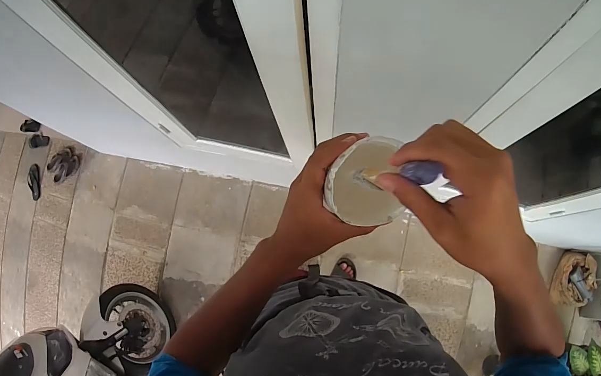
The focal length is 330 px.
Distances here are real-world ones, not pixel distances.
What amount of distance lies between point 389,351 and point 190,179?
4.999 ft

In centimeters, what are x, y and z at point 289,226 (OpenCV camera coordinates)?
(-1.2, 4.2, 35.7)

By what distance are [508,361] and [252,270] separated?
0.342 m

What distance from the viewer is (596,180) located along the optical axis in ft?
4.756

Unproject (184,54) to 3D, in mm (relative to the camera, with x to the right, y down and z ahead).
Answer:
(-681, -778, 1704)

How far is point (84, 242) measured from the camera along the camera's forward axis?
1.595 meters

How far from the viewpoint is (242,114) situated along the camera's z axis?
1639 mm

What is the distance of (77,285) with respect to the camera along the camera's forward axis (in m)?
1.523

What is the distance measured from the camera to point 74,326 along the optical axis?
153.1 centimetres

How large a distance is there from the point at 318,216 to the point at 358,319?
0.420 ft

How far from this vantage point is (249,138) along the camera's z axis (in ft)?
5.403

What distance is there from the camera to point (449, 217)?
0.214 metres

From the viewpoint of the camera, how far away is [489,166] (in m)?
0.186

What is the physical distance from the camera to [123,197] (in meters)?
1.614

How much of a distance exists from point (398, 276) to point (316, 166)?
129.5 centimetres

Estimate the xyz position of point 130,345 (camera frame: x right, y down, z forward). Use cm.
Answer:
(-75.5, 65.4, 115.3)

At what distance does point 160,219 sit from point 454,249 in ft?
5.324
